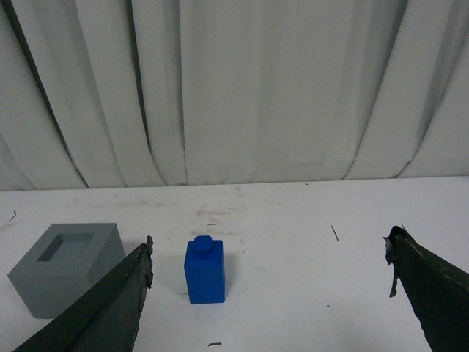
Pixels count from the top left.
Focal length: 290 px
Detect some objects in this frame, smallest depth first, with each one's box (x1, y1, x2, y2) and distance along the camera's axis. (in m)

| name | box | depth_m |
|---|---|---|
| gray box | [8, 224, 125, 318] | 0.338 |
| blue rectangular bottle | [184, 235, 225, 304] | 0.342 |

